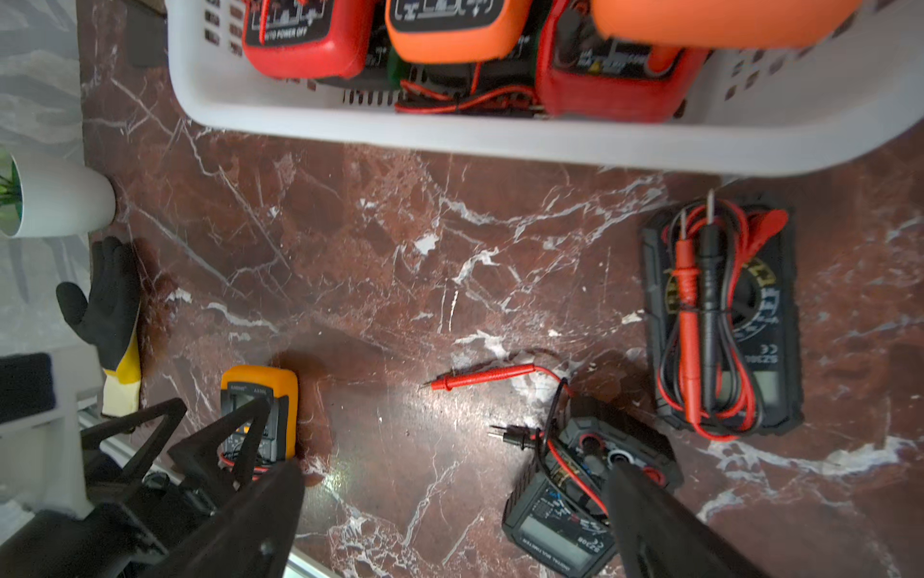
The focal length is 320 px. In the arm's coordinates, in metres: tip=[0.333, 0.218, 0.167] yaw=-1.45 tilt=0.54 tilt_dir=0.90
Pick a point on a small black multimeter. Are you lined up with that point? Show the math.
Small black multimeter: at (569, 540)
Spot straight below the gripper: (536, 344)
Gap right in the image ≈ 0.029 m
Gap up in the image ≈ -0.111 m
Image right, in the arm's axes = (cos(yaw), sin(yaw)) = (cos(-1.45), sin(-1.45)) = (0.121, -0.993)
Image up, in the arm's axes = (-sin(yaw), cos(yaw)) = (0.993, 0.121)
Move = gap right * image right + gap up * image up = 0.029 * (0.121, -0.993) + (-0.111) * (0.993, 0.121) = (-0.107, -0.042) m
Goal = tip + move = (0.333, 0.218) + (-0.107, -0.042) = (0.226, 0.176) m
Distance to move = sqrt((-0.107)^2 + (-0.042)^2) = 0.115 m
Lined up (within 0.02 m)? 0.115 >= 0.02, so no
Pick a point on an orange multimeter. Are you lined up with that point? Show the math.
Orange multimeter: at (438, 31)
Spot straight below the gripper: (536, 344)
Gap right in the image ≈ -0.040 m
Gap up in the image ≈ 0.166 m
Image right, in the arm's axes = (cos(yaw), sin(yaw)) = (cos(-1.45), sin(-1.45)) = (0.121, -0.993)
Image up, in the arm's axes = (-sin(yaw), cos(yaw)) = (0.993, 0.121)
Move = gap right * image right + gap up * image up = -0.040 * (0.121, -0.993) + 0.166 * (0.993, 0.121) = (0.160, 0.060) m
Goal = tip + move = (0.333, 0.218) + (0.160, 0.060) = (0.493, 0.278) m
Distance to move = sqrt(0.160^2 + 0.060^2) = 0.171 m
Lined up (within 0.02 m)? 0.171 >= 0.02, so no
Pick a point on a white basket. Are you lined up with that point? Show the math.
White basket: at (803, 129)
Spot straight below the gripper: (536, 344)
Gap right in the image ≈ 0.093 m
Gap up in the image ≈ 0.095 m
Image right, in the arm's axes = (cos(yaw), sin(yaw)) = (cos(-1.45), sin(-1.45)) = (0.121, -0.993)
Image up, in the arm's axes = (-sin(yaw), cos(yaw)) = (0.993, 0.121)
Move = gap right * image right + gap up * image up = 0.093 * (0.121, -0.993) + 0.095 * (0.993, 0.121) = (0.106, -0.081) m
Goal = tip + move = (0.333, 0.218) + (0.106, -0.081) = (0.439, 0.137) m
Distance to move = sqrt(0.106^2 + (-0.081)^2) = 0.133 m
Lined up (within 0.02 m)? 0.133 >= 0.02, so no
